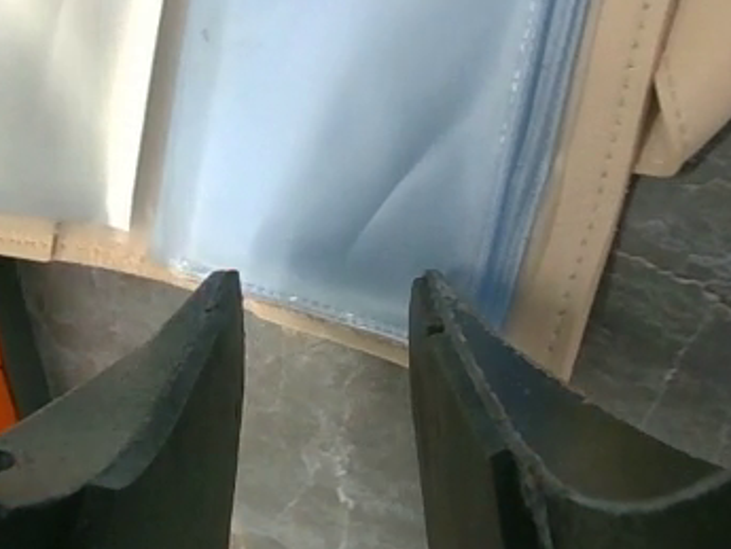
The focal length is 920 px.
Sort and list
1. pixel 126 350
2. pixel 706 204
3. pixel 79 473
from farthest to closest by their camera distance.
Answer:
1. pixel 126 350
2. pixel 706 204
3. pixel 79 473

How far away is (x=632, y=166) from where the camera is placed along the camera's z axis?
0.146m

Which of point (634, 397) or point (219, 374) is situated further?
point (634, 397)

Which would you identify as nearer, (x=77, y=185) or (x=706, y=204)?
(x=706, y=204)

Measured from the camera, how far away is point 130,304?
186 mm

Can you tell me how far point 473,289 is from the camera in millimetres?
152

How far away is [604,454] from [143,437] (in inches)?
1.57

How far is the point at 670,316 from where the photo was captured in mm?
148

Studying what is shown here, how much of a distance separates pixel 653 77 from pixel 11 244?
117 millimetres

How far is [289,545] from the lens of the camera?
17.9cm

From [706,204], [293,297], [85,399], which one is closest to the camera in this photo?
[85,399]

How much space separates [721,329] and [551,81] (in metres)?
0.047

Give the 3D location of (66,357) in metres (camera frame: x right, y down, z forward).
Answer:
(-0.063, 0.017, 0.194)

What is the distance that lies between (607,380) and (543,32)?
0.057m

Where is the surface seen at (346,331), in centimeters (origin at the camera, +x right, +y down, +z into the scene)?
(-0.4, 1.0, 16.4)

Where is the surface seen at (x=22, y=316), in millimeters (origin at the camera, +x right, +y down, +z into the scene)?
(-73, 9, 195)

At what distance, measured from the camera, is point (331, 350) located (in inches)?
6.71

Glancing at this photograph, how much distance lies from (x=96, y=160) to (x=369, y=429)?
0.070 metres

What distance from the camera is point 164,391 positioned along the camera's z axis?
3.72 inches

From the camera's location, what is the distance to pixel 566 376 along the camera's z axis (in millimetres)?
154

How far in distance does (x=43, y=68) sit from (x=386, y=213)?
67 millimetres

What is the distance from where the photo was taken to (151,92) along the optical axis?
0.163 metres
